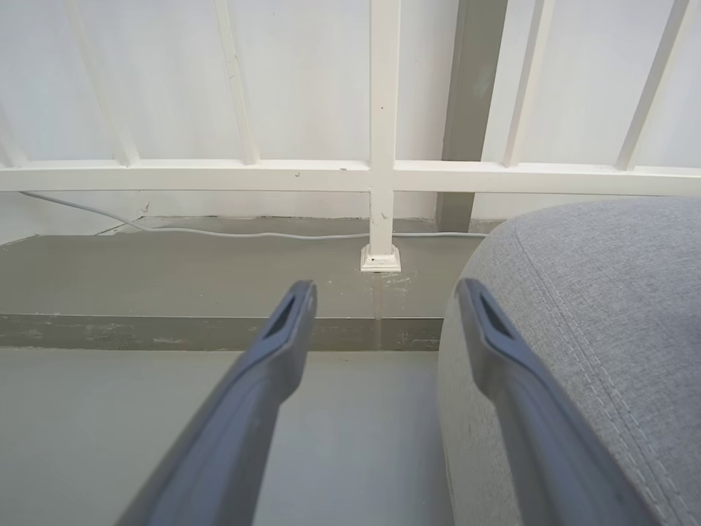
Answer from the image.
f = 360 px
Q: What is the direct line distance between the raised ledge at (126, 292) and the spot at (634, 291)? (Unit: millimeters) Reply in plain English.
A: About 681 mm.
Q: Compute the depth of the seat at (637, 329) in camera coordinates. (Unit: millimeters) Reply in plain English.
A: 164 mm from the camera.
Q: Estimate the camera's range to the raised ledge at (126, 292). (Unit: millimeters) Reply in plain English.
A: Approximately 612 mm.
